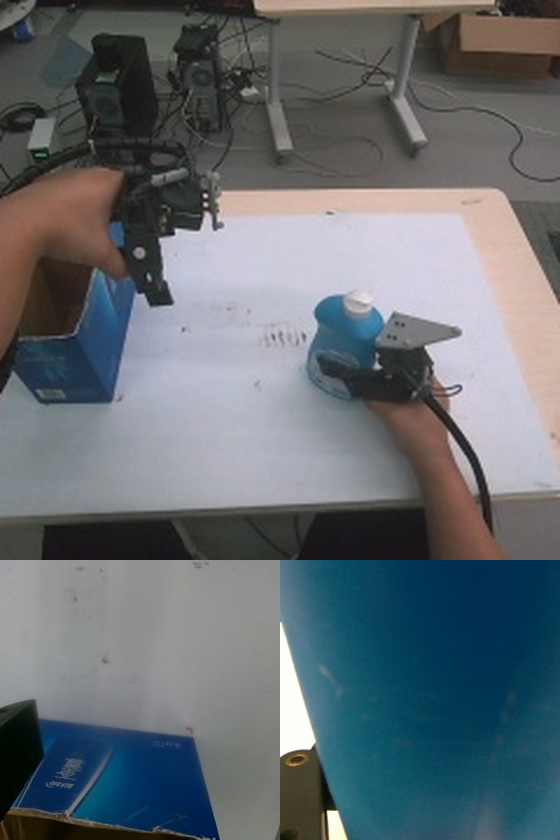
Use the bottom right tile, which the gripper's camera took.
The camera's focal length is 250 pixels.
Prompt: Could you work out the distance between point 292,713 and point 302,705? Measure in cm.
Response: 1.1 cm

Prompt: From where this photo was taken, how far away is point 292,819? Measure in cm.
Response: 5.7 cm

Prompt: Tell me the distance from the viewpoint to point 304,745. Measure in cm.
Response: 16.6 cm

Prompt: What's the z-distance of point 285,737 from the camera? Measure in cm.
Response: 17.1 cm

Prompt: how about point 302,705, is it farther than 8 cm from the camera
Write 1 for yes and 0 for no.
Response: 1

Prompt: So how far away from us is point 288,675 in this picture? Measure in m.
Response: 0.225 m

